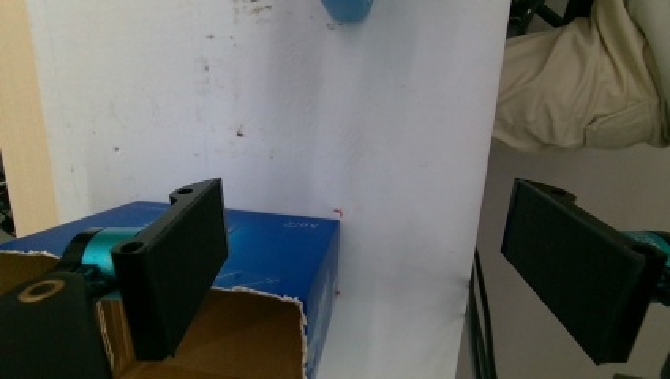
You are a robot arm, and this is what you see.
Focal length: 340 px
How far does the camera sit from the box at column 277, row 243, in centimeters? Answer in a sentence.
Along the camera's viewing axis, the box at column 277, row 243 is 29.9 centimetres out.
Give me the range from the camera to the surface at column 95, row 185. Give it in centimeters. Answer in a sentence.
From the look of it, the surface at column 95, row 185 is 41.0 centimetres from the camera.
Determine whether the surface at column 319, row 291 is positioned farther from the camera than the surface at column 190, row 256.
yes
